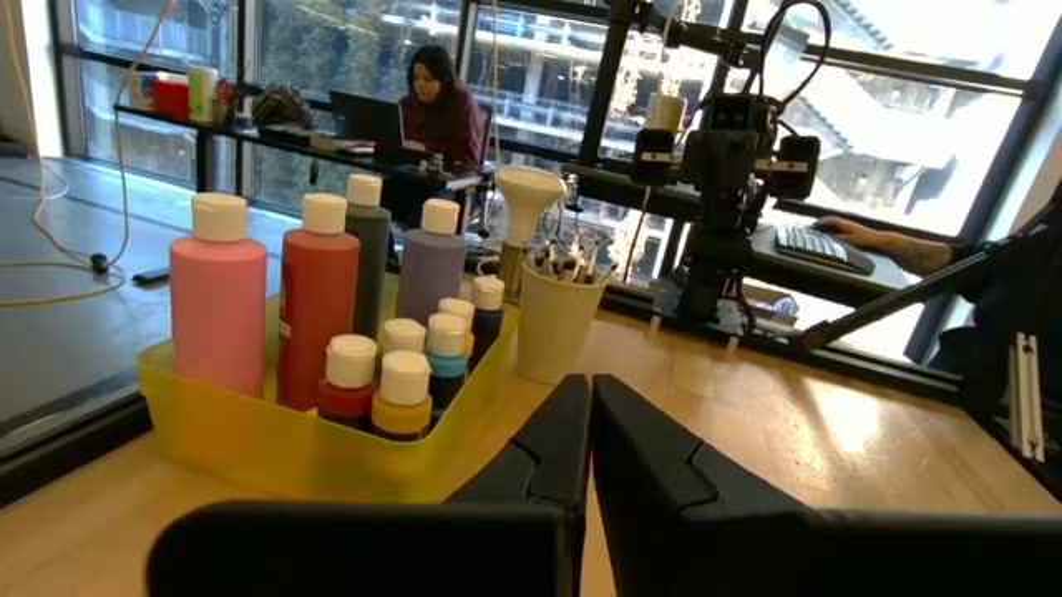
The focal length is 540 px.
Tell me whether the cup is left or right of the tall pink bottle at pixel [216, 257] in the image.

Right.

Which way across the photo must the yellow tray at pixel [253, 441] be dragged so that it reaches the cup? Answer right or left.

Right.

Toward the cup: does the yellow tray at pixel [253, 441] go closer to the camera or farther from the camera?

Farther.

is the yellow tray at pixel [253, 441] down or up from the tall pink bottle in the frame

Down.

Using the tall pink bottle as the baseline, is the cup farther from the camera or closer to it?

Farther.

With respect to the image's vertical axis, is the cup displaced down or up from the yellow tray at pixel [253, 441]?

Up.

